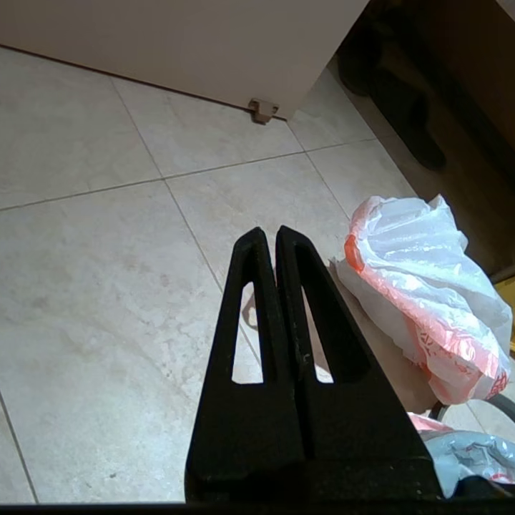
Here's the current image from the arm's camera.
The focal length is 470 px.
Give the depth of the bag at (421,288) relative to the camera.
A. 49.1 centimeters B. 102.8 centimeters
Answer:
A. 49.1 centimeters
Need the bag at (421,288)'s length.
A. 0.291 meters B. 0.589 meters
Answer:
A. 0.291 meters
